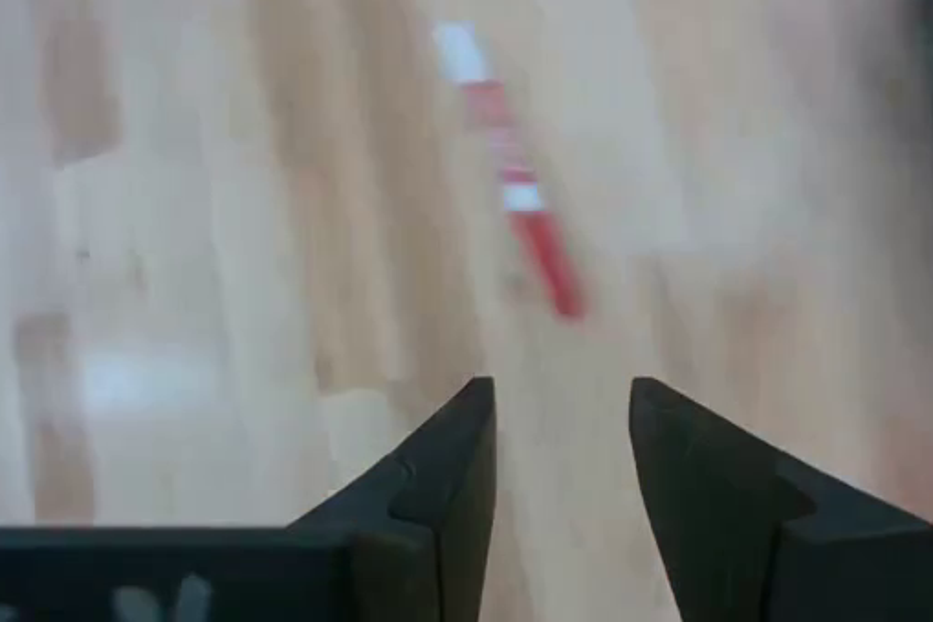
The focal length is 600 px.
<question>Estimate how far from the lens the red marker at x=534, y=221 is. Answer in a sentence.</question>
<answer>Along the camera's viewing axis, the red marker at x=534, y=221 is 25.4 cm out.</answer>
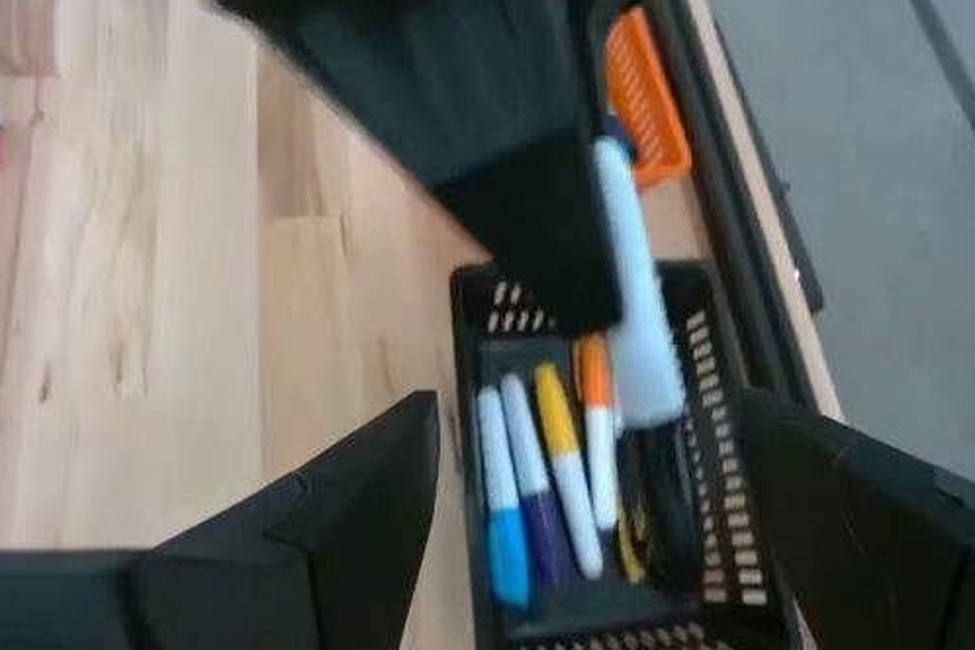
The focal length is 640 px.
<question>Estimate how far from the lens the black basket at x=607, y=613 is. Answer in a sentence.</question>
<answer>Along the camera's viewing axis, the black basket is 25.9 cm out.</answer>
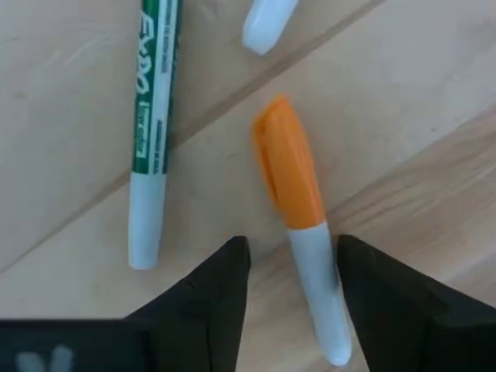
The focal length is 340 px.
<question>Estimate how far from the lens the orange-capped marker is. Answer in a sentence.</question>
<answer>Along the camera's viewing axis, the orange-capped marker is 9.0 cm out.</answer>
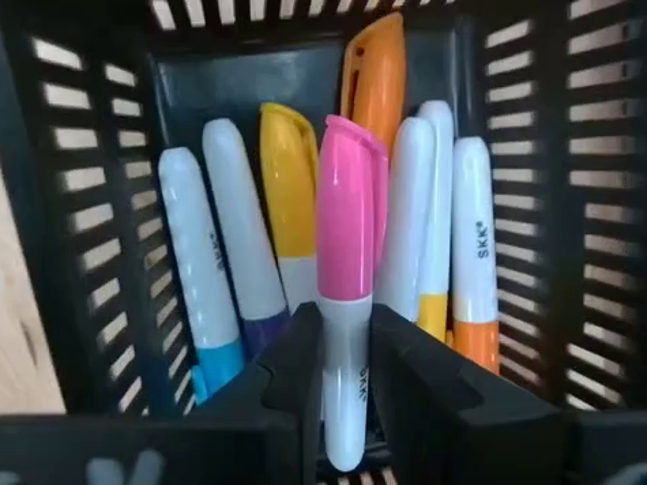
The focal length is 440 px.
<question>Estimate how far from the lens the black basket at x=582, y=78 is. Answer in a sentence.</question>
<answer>Along the camera's viewing axis, the black basket is 9.2 cm out.</answer>
